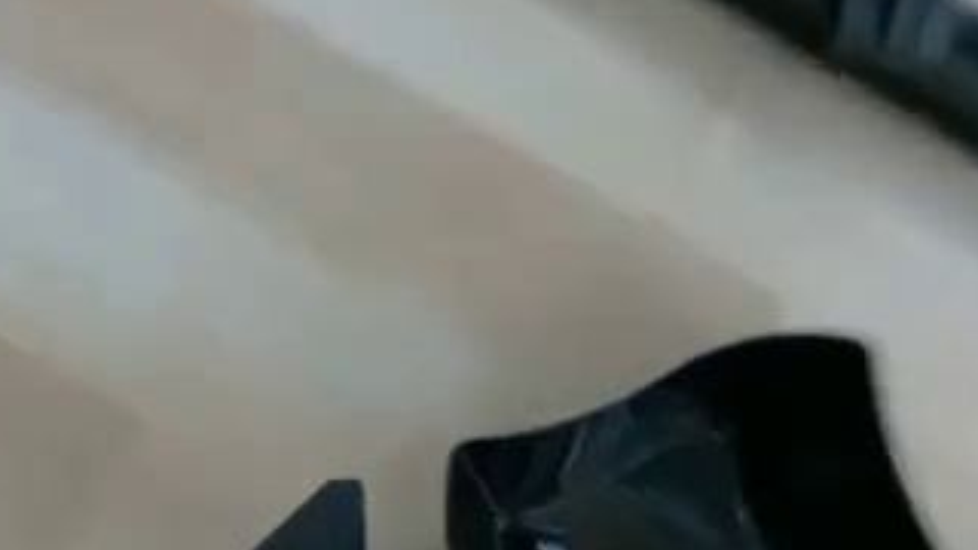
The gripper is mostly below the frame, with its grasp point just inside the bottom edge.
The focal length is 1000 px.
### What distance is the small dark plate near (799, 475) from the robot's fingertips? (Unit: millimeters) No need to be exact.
The gap from the gripper tips to the small dark plate near (799, 475) is around 96 millimetres.

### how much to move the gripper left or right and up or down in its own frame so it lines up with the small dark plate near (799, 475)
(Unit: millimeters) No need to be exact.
The alignment correction needed for the small dark plate near (799, 475) in the gripper's own frame is 63 millimetres right and 27 millimetres down.

